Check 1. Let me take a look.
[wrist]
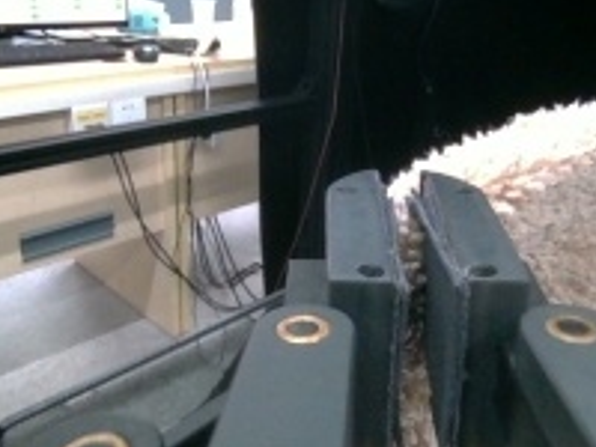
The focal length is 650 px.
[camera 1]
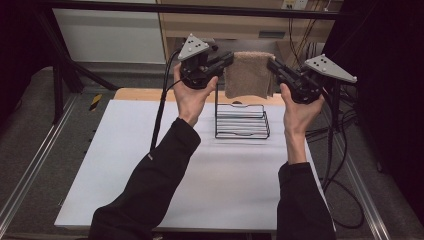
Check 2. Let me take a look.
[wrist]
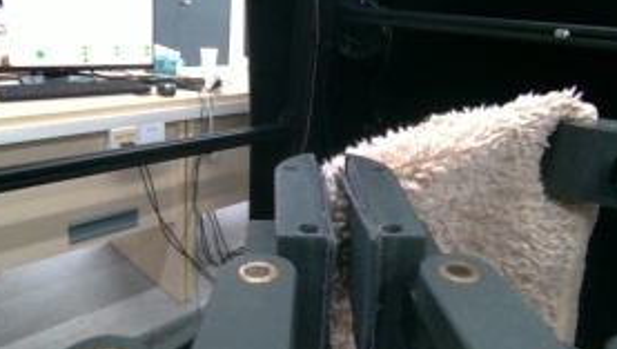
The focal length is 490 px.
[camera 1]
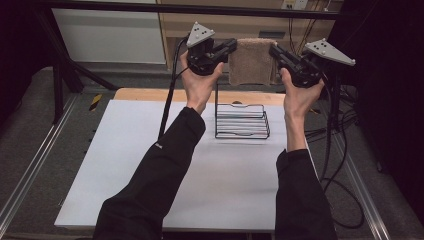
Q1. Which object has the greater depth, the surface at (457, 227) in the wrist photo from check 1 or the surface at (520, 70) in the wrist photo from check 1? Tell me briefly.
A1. the surface at (520, 70) in the wrist photo from check 1

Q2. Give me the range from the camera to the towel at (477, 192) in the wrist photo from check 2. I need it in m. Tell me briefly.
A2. Around 0.16 meters.

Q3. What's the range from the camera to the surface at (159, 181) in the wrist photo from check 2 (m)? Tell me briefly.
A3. Roughly 1.51 meters from the viewpoint.

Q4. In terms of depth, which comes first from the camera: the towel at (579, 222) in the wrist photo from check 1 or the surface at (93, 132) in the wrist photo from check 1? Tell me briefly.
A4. That would be the towel at (579, 222) in the wrist photo from check 1.

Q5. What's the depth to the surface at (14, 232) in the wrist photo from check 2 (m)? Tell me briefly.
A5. 1.23 meters.

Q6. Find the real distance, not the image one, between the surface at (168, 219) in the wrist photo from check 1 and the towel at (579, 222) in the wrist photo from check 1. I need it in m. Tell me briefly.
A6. That's roughly 1.56 meters.

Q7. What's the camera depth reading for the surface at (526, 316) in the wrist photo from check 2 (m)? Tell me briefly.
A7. Its depth is about 0.06 meters.

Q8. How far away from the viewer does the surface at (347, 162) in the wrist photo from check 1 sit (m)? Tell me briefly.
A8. Roughly 1.45 meters.

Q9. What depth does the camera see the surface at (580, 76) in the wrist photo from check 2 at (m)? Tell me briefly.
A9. Close to 1.01 meters.

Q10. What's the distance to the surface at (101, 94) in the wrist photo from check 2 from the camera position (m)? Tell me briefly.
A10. That's 1.42 meters.

